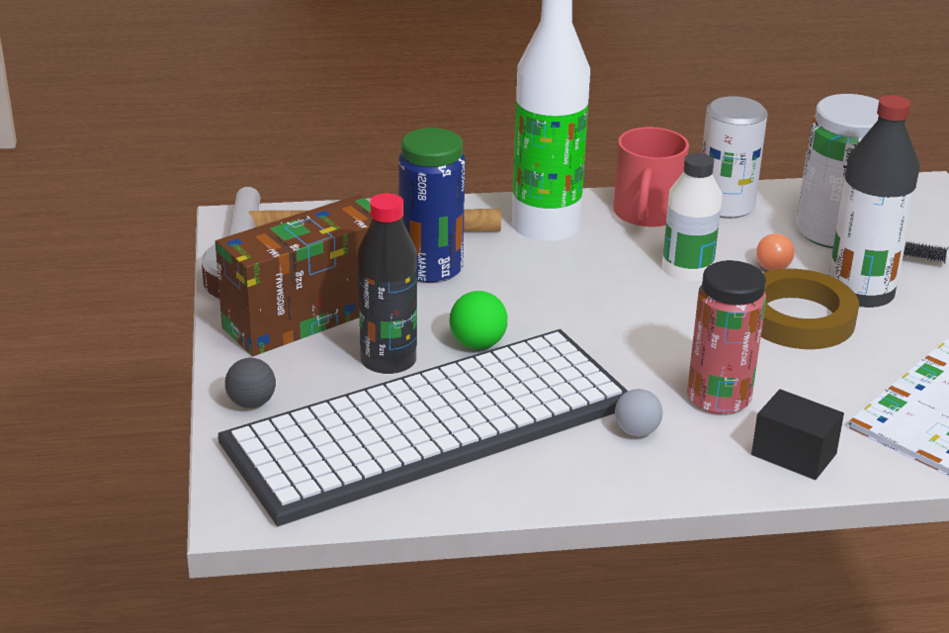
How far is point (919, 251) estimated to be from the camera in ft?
5.478

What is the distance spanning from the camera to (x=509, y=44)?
385.6cm

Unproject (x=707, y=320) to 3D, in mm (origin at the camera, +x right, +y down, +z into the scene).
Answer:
(207, 4, 1398)

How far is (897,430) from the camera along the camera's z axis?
4.650ft

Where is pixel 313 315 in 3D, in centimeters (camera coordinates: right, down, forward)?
(-15.7, -0.1, 153.4)

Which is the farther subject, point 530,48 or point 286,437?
point 530,48

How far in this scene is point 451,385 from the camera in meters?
1.450

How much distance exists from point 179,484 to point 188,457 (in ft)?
0.217

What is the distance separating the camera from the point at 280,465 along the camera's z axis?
1.348m

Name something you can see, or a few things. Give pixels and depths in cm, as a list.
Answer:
- can [735, 150]: 170.8 cm

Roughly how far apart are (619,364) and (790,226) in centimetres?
34.7

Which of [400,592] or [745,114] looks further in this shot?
[400,592]

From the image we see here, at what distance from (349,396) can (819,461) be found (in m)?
0.422

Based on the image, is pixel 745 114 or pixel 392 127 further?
pixel 392 127

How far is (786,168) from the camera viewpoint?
332.9cm

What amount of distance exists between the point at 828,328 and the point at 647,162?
0.954ft

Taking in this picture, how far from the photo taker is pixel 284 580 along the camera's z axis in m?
2.236

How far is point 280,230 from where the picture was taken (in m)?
1.513
